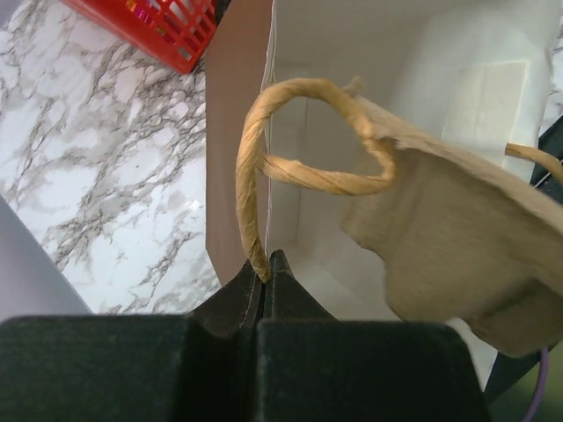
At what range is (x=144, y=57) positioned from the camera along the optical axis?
0.50 meters

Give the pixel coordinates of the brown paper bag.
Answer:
(250, 145)

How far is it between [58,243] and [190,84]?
0.30m

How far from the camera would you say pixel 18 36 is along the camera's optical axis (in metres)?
0.55

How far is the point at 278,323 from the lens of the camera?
0.04 meters

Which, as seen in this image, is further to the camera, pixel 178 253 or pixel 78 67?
pixel 78 67

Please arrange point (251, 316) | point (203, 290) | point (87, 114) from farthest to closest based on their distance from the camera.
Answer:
point (87, 114) → point (203, 290) → point (251, 316)

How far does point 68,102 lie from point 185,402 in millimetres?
607

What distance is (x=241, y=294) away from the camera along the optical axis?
0.10 meters

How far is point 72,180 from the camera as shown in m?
0.51

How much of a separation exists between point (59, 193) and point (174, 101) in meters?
0.22

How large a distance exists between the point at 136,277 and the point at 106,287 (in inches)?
2.00

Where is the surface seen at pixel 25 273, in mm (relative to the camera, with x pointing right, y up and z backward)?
(-373, -85, -492)

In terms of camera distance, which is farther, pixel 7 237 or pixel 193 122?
pixel 7 237

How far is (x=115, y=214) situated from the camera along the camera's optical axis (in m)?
0.49

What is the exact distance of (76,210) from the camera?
0.50 m

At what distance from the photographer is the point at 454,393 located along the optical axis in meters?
0.03

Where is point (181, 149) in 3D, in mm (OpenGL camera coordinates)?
(-140, 91, -473)
